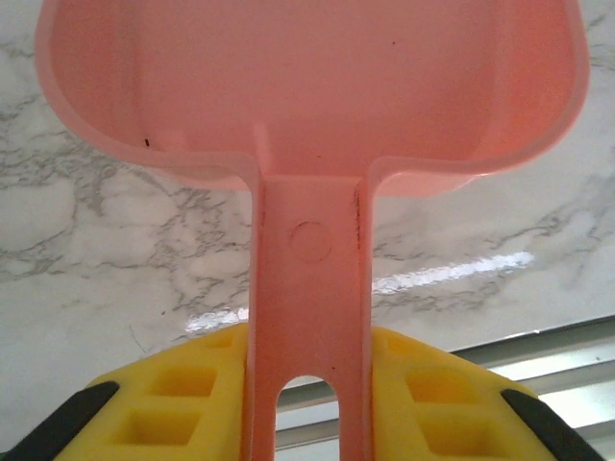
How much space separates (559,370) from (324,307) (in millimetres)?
145

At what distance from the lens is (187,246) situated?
0.15 meters

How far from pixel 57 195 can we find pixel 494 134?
15.7cm

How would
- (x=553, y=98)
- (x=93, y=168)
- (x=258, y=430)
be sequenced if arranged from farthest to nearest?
(x=93, y=168), (x=553, y=98), (x=258, y=430)

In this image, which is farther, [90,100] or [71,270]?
[71,270]

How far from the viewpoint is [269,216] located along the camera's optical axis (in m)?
0.08

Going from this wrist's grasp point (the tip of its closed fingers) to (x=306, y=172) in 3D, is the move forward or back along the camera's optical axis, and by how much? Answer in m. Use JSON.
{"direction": "forward", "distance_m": 0.022}

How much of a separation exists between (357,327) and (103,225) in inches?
4.47

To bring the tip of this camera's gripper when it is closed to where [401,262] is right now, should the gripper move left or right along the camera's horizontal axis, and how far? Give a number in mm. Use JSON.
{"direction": "right", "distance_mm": 38}

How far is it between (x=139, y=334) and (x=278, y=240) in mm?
102

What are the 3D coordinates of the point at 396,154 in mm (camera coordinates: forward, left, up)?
(118, -28, 24)

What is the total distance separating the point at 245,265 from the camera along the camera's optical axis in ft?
0.49

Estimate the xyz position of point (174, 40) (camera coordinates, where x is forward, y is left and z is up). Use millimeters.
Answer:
(119, 42, 60)

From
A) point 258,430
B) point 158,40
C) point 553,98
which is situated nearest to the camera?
point 258,430

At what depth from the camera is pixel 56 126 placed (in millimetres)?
139

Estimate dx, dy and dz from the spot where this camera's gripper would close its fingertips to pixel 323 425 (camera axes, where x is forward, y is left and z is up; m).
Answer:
(0.069, -0.007, -0.057)

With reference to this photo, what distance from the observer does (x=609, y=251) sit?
158 millimetres

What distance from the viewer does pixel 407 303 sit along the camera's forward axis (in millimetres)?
157

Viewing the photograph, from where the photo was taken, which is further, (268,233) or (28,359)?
(28,359)

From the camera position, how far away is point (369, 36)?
12.4 centimetres

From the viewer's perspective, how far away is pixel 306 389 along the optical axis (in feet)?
0.53

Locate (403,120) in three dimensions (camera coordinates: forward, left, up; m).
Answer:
(0.120, -0.031, 0.035)

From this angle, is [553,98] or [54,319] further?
[54,319]

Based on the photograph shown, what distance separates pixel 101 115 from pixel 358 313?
0.277 feet

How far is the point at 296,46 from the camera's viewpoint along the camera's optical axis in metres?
0.12

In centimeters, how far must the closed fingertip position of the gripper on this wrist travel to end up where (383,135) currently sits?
6.8

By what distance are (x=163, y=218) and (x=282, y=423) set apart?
0.10m
